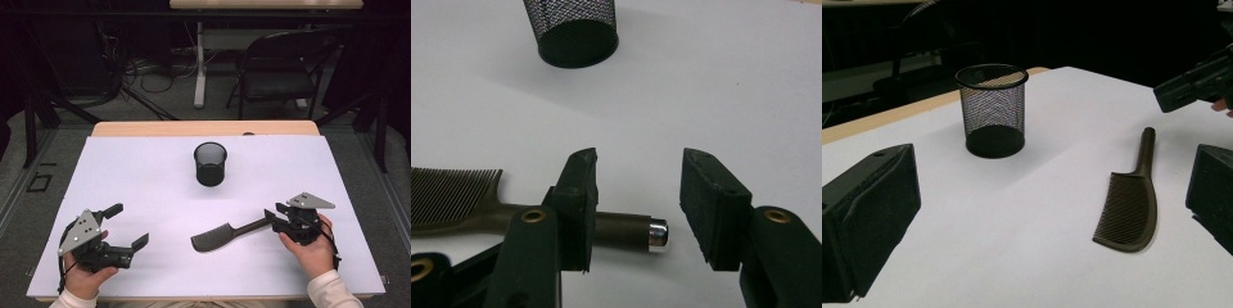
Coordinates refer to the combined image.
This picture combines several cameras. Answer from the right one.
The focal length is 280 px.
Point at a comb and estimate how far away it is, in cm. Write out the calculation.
Location: (1132, 197)
Opposite edges: (1110, 181), (1154, 195)
Size in pixels = √((1154 - 1110)² + (195 - 181)²) = 46 px
True size ≈ 4.8 cm
Distance = focal length · true size / size in pixels = 280 · 4.8 / 46 = 29.2 cm
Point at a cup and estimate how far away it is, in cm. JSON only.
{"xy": [992, 110], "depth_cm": 32.7}
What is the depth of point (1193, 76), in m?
0.336
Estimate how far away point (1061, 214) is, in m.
0.282
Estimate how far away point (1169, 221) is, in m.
0.277
